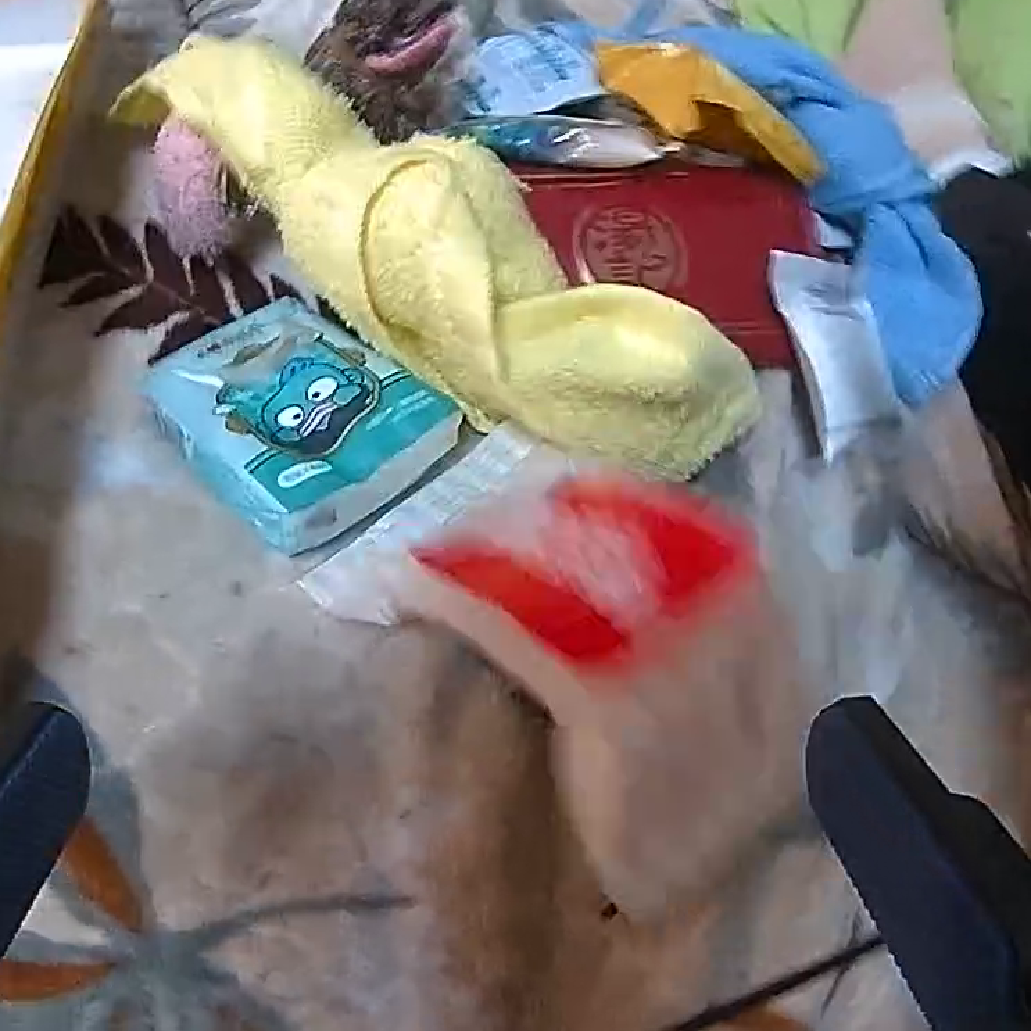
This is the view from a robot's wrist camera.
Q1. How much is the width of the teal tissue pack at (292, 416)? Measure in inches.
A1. Roughly 2.2 in.

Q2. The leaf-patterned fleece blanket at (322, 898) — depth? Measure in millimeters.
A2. Roughly 183 mm.

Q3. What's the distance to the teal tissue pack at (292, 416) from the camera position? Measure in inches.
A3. Roughly 8.3 in.

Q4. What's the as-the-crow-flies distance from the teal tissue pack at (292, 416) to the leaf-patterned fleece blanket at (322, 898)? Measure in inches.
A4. Roughly 4.7 in.

